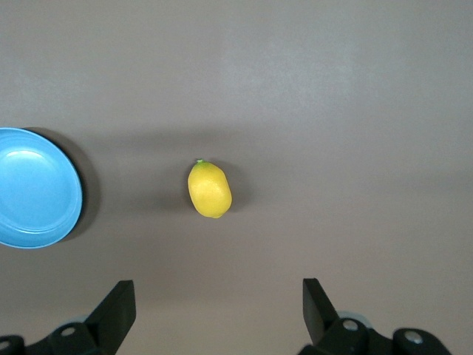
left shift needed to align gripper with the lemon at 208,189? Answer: yep
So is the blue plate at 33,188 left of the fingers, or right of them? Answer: left
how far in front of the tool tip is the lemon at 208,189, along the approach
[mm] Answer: 255 millimeters
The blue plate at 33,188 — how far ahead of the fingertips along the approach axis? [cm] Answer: 30.4 centimeters
